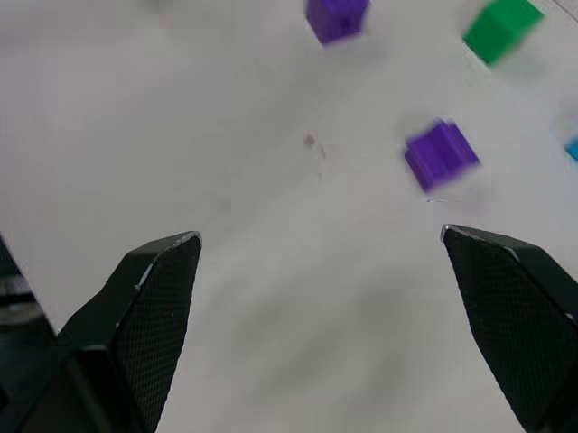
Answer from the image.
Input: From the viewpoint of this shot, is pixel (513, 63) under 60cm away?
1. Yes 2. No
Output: 1.
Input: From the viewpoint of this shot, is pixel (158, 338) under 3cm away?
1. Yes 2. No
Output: 2.
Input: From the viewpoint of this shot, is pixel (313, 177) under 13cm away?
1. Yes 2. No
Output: 2.
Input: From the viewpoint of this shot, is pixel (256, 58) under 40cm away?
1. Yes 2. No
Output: 1.
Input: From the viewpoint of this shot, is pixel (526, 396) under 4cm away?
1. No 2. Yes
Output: 1.
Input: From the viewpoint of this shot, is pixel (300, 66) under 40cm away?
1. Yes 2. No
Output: 1.
